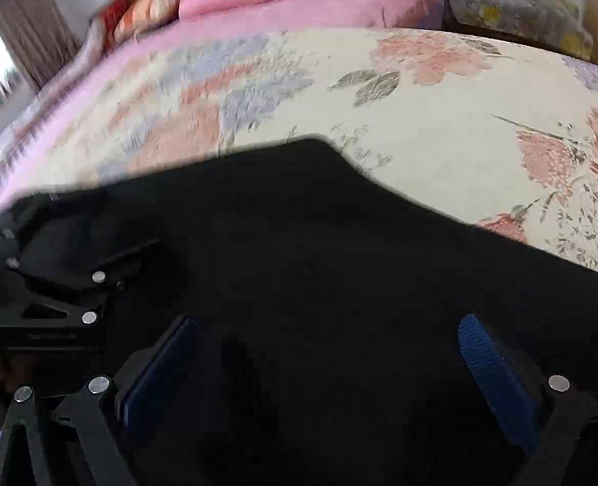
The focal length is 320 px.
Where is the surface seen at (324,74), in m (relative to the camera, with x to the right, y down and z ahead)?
(0.019, -0.140, 0.238)

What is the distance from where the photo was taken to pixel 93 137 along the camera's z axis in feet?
1.22

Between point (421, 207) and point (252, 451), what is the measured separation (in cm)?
12.2

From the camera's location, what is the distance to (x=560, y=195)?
12.1 cm

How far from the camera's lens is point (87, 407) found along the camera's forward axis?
0.185ft

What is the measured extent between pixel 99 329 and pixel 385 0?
868mm

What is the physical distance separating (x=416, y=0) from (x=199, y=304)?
3.125 feet

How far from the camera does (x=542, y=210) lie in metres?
0.12

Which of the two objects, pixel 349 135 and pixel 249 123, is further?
pixel 249 123

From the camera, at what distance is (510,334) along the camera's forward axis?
0.09 meters

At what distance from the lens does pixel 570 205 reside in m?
0.12

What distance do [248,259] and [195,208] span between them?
5.1 cm

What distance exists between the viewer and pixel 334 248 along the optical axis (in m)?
0.13

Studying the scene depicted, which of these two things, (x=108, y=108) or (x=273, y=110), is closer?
(x=273, y=110)

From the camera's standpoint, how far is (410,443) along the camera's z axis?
8.8 cm

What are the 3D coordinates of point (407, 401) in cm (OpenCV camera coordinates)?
(3.6, 5.6, 9.5)

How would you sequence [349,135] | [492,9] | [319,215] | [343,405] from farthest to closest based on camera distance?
1. [492,9]
2. [349,135]
3. [319,215]
4. [343,405]

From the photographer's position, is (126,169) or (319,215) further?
(126,169)

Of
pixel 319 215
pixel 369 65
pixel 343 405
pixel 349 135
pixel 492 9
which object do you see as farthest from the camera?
pixel 492 9

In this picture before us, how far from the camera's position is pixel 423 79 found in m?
0.20

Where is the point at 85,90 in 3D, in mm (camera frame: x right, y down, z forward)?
(-990, -661, 1062)

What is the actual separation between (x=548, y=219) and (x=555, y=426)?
0.11 m

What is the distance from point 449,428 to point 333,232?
9.2 centimetres
